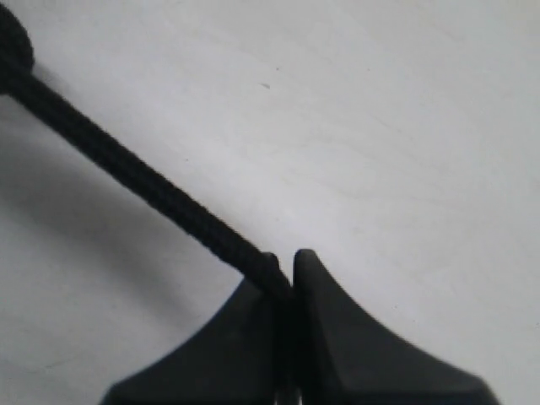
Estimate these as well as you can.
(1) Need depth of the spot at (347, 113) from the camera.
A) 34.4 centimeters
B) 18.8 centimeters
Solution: B) 18.8 centimeters
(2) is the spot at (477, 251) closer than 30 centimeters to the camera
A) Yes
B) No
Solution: A) Yes
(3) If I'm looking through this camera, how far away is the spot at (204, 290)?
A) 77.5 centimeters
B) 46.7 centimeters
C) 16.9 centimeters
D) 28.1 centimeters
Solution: C) 16.9 centimeters
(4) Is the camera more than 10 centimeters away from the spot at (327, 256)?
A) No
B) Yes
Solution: B) Yes
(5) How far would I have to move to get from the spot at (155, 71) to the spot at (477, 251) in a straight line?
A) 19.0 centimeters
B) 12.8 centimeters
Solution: A) 19.0 centimeters
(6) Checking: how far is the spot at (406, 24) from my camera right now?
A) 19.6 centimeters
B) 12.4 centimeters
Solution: A) 19.6 centimeters
